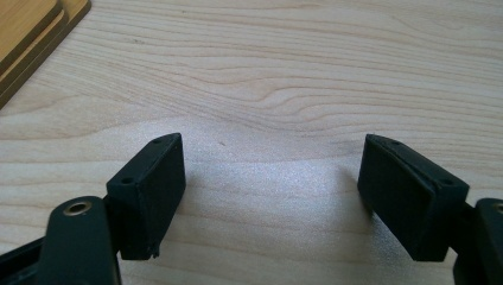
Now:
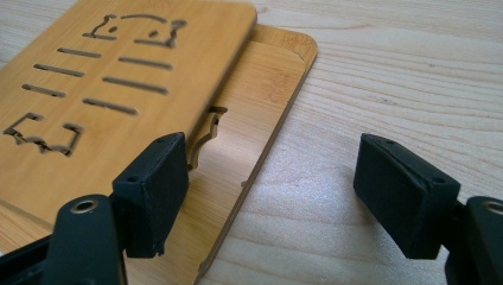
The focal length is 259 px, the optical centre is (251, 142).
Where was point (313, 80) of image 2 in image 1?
[80, 29]
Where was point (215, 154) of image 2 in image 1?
out of view
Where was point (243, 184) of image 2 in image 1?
out of view
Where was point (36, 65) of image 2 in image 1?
out of view
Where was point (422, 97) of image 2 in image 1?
[167, 36]
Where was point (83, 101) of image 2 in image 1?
out of view
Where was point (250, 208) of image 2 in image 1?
out of view
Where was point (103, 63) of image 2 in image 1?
out of view
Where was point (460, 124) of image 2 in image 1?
[188, 53]
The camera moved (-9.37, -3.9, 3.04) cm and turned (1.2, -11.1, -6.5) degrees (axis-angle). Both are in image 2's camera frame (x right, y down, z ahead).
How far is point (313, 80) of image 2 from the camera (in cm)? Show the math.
In image 1: (80, 29)
Lens distortion: small
Corrected for the turn = (80, 29) rotated by (-1.2, 11.1, 6.5) degrees = (157, 32)
Parallax in x = 157 - 313 = -156 px
Pixels from centre = 157 - 251 = -94 px
Depth = (focal length × move right - pixels from centre × move ahead) / parallax = (259 × (-9.37) - (-94) × 3.04) / (-156) = (-2426.83 - (-285.76)) / (-156) = -2141.07 / (-156) = 13.7 cm
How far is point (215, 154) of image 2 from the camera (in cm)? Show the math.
In image 1: out of view, so can't triangulate
Depth ≈ 11.2 cm
